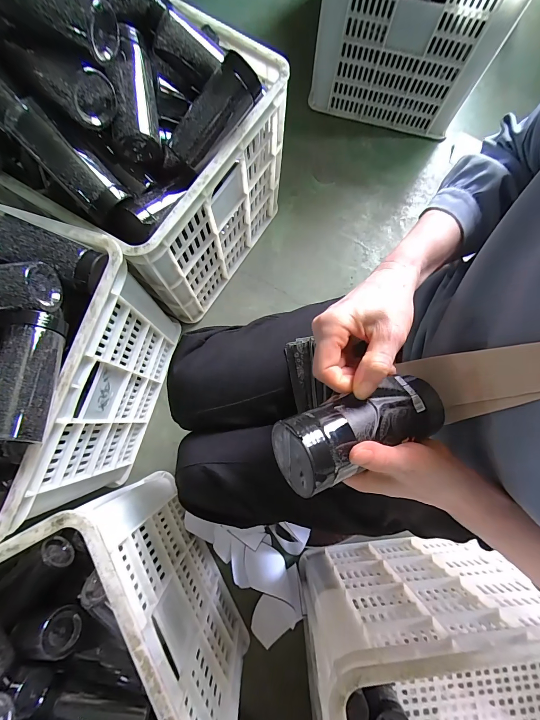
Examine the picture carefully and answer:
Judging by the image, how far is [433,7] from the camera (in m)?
0.658

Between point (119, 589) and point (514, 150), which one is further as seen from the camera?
point (119, 589)

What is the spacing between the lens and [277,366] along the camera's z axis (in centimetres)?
42.0

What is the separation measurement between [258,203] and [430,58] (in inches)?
20.54

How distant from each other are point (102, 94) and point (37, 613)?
2.574 feet

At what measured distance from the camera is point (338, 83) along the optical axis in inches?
33.20

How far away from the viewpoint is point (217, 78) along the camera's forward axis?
46.2 centimetres

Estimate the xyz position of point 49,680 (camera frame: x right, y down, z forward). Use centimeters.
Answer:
(-33.4, 48.6, 48.5)

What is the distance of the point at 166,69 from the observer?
1.644 feet

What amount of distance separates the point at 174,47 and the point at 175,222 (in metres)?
0.255

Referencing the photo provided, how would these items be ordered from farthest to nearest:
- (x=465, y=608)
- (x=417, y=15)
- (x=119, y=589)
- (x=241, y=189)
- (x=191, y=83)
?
(x=417, y=15) → (x=241, y=189) → (x=191, y=83) → (x=465, y=608) → (x=119, y=589)

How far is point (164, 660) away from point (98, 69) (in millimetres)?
730

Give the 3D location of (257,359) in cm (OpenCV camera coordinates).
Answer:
(-1.6, 0.0, 41.8)

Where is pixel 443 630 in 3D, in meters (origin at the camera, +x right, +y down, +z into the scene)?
(0.230, 0.359, 0.424)

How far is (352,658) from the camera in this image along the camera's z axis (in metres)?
0.387

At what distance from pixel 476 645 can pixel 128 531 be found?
1.541 ft

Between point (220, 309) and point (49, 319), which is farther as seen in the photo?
point (220, 309)

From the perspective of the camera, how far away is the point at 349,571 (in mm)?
603

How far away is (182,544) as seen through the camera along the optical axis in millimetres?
616

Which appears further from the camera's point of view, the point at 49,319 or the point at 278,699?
the point at 278,699

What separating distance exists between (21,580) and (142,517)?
0.222 metres

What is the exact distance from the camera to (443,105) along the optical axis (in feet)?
2.701

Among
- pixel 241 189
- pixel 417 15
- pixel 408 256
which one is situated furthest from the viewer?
pixel 417 15
